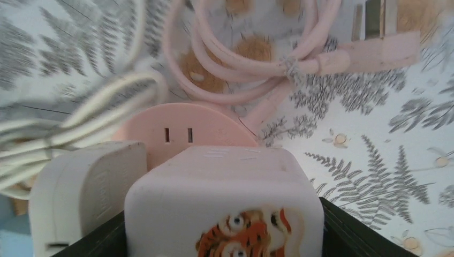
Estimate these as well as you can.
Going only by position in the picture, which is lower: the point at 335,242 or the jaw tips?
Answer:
the point at 335,242
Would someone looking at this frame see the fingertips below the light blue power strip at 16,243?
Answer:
no
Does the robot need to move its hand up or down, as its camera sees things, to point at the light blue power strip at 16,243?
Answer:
down
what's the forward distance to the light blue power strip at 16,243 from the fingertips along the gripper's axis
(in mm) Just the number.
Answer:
53
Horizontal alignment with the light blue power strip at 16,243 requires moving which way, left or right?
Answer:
left
